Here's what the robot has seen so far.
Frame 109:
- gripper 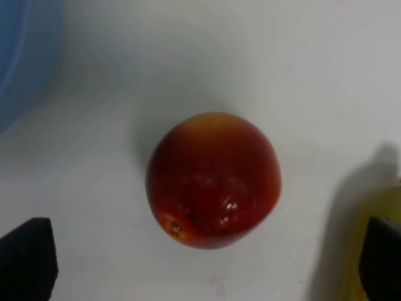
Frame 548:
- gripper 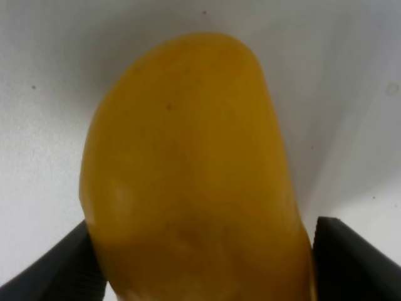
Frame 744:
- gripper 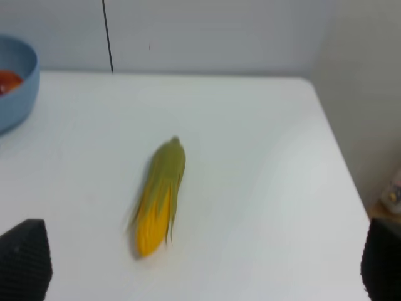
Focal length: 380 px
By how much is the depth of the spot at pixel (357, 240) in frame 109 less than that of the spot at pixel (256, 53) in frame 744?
0.495 metres
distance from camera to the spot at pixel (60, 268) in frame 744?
0.447 metres
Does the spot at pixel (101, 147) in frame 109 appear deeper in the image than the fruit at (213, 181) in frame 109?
yes
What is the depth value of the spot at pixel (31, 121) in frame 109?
0.266 metres
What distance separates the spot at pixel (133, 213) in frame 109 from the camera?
0.261 metres
